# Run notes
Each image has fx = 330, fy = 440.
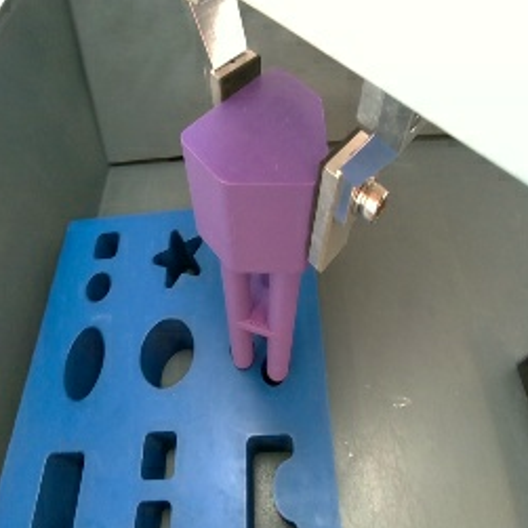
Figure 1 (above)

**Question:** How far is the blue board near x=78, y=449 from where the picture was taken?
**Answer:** About 23 cm.

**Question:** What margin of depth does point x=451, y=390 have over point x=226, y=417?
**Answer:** About 5 cm.

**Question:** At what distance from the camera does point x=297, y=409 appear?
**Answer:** About 23 cm.

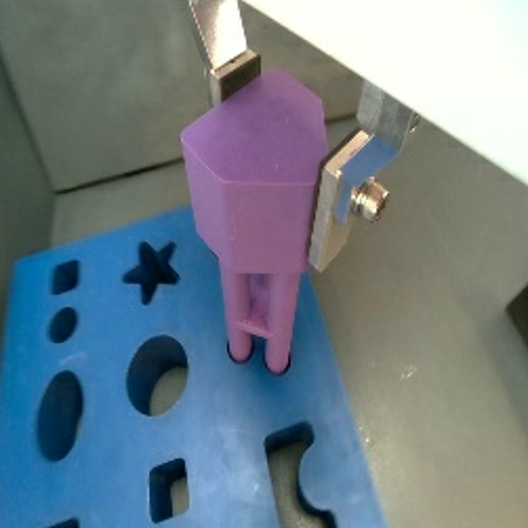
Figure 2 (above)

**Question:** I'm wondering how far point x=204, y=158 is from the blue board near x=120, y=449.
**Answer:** About 15 cm.

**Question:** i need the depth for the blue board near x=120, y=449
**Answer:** About 20 cm.

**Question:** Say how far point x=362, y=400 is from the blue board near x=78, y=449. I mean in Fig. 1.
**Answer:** About 22 cm.

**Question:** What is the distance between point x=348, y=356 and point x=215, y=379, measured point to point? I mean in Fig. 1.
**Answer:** About 12 cm.

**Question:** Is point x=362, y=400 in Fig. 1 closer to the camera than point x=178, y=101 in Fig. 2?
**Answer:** Yes.

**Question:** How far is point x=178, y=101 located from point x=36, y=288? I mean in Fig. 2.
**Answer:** About 20 cm.

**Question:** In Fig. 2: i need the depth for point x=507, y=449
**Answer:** About 24 cm.

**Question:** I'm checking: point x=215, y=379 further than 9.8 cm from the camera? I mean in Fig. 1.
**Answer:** Yes.

